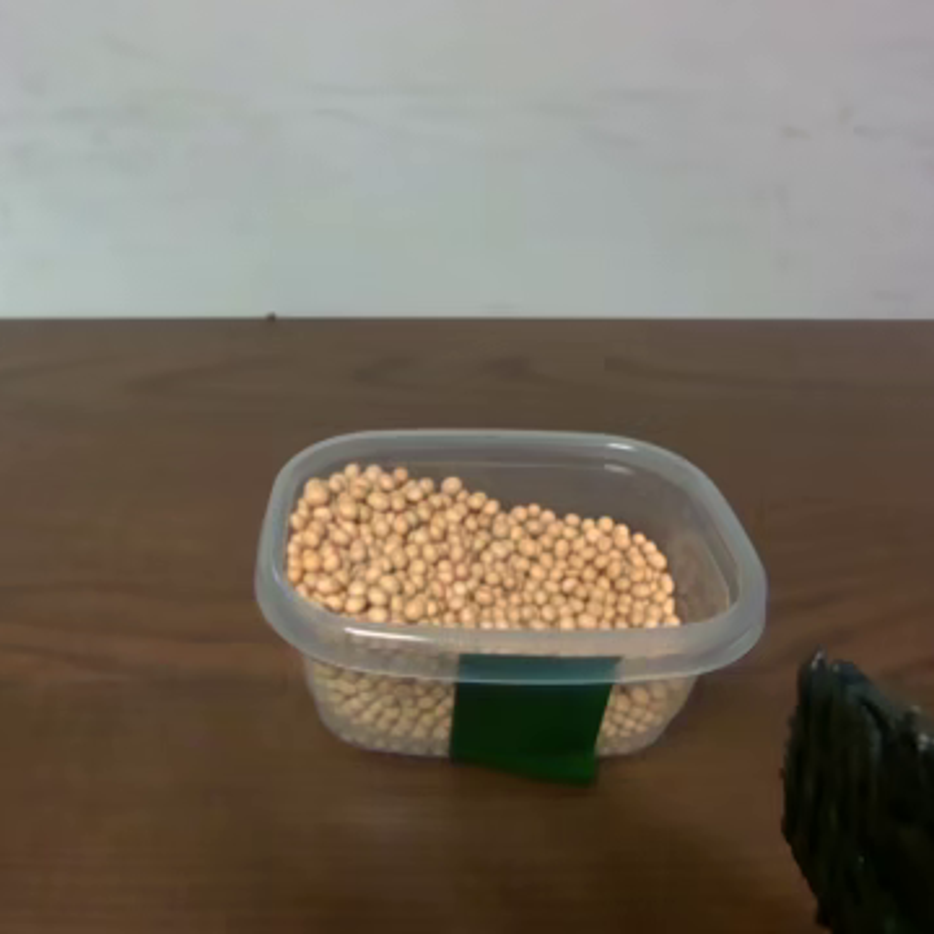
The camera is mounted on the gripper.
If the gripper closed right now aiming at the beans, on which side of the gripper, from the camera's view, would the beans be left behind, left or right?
Right.
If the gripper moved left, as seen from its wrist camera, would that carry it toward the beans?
No.
